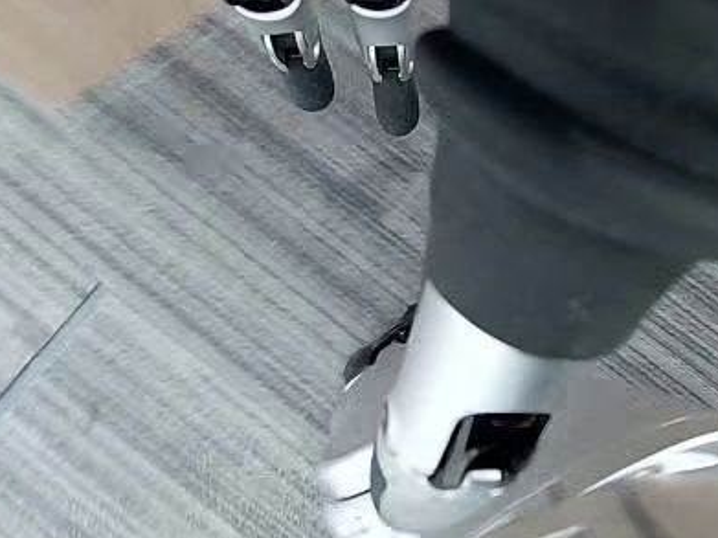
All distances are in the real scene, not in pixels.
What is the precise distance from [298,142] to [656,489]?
0.576m

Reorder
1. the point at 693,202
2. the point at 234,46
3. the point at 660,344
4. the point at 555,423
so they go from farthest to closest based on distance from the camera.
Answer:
the point at 234,46, the point at 660,344, the point at 555,423, the point at 693,202

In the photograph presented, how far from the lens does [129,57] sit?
64.7cm

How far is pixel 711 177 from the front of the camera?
0.057 metres

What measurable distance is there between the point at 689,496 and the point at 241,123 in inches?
24.40

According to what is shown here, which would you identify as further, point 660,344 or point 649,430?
point 660,344

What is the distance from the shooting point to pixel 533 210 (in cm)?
6.4

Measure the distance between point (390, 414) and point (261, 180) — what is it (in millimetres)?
555

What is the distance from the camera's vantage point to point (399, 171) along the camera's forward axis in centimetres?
64.3

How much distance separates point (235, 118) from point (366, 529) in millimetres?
509

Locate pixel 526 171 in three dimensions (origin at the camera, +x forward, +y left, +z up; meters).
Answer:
(0.060, -0.018, 0.010)

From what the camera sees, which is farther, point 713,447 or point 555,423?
point 555,423

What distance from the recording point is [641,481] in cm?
14.5

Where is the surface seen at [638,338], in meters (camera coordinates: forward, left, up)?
(0.588, -0.300, -0.076)

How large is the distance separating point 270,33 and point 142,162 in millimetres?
573

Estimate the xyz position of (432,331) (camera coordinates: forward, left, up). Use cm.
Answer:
(10.0, -1.3, -1.1)

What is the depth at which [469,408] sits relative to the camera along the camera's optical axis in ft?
0.340

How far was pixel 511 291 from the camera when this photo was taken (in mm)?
78

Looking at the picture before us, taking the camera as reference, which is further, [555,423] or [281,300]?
[281,300]

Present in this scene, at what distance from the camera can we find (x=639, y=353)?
1.921 ft

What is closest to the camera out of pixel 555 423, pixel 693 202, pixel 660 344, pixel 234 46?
pixel 693 202

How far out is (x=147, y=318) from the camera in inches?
25.66

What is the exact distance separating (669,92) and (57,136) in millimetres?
749
